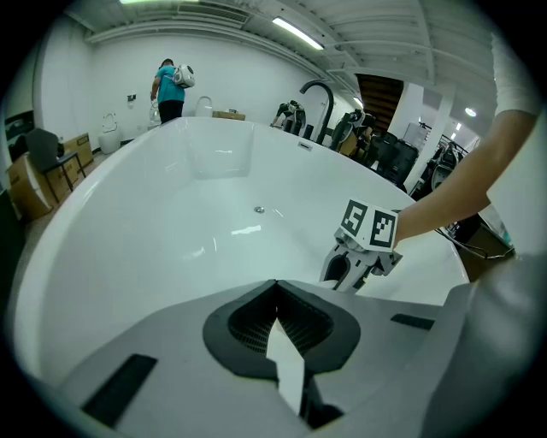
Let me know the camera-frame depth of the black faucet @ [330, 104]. Around 46.6 cm.
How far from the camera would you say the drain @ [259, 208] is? Estimated at 80.9 cm.
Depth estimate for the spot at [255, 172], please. Roughly 101.4 cm from the viewpoint.
